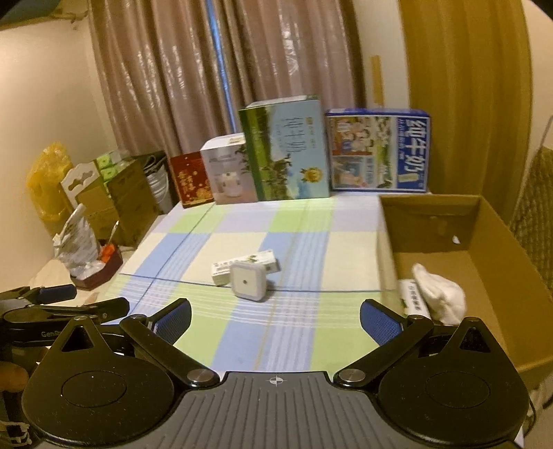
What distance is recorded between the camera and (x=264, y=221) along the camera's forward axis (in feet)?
2.15

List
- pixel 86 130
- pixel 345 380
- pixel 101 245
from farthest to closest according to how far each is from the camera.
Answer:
1. pixel 86 130
2. pixel 101 245
3. pixel 345 380

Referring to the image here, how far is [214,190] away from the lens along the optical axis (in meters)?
0.74

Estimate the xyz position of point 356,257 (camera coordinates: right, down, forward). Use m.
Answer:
(0.162, 0.037, 0.493)

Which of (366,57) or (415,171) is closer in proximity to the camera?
(415,171)

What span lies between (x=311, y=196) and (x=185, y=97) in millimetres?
1276

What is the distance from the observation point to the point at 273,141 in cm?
62.3

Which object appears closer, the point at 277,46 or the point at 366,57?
the point at 366,57

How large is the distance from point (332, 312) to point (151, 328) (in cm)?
35.7

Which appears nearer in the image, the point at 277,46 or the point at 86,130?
the point at 277,46

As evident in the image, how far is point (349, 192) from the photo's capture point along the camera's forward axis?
704 millimetres

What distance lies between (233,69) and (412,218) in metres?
1.38

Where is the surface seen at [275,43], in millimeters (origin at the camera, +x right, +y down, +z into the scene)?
(6, -1121, 1174)

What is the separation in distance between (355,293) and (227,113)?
4.654 ft

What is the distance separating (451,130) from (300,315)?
27.40 inches

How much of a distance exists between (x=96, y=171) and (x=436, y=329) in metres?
1.83

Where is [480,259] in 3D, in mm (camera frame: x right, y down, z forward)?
(388, 39, 375)

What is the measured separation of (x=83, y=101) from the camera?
137.3 centimetres

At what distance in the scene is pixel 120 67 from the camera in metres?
1.34

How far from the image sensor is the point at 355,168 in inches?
26.05

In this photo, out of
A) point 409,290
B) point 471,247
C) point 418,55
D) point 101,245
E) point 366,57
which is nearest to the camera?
point 409,290

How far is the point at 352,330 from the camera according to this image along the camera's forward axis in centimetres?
36.5

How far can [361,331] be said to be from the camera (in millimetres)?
360
